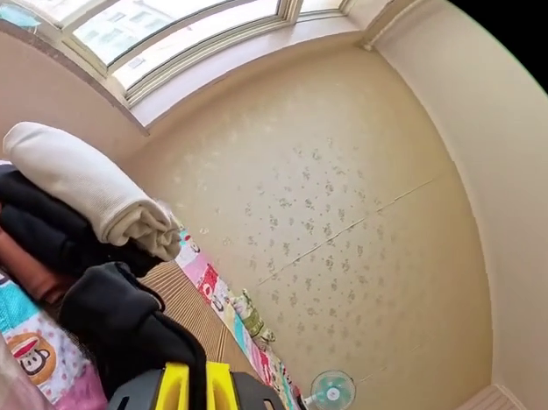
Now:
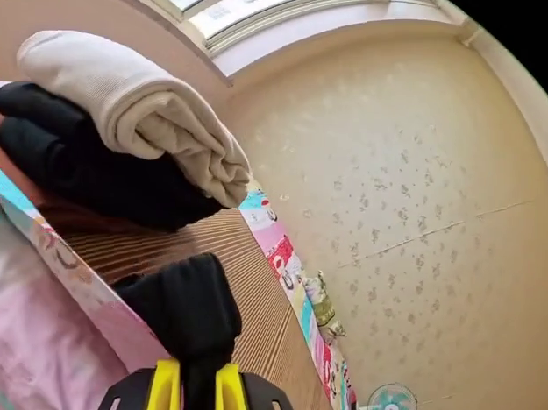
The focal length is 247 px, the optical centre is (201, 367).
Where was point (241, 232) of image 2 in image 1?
[174, 272]
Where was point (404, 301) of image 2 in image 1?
[323, 299]
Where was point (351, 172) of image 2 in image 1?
[258, 197]
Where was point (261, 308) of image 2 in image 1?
[201, 332]
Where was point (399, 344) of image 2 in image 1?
[326, 336]
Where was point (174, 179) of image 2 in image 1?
[132, 250]
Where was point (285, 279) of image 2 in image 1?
[215, 303]
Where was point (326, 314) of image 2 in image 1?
[256, 326]
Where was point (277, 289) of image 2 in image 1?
[210, 313]
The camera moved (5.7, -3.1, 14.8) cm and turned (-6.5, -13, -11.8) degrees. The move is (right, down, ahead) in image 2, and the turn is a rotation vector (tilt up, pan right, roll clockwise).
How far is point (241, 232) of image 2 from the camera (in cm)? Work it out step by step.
Same point in image 1: (174, 272)
Lens distortion: too large to triangulate
Depth by eye ≈ 81.7 cm
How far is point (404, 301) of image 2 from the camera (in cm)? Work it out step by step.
Same point in image 1: (323, 299)
Lens distortion: too large to triangulate
Depth by eye ≈ 140.2 cm
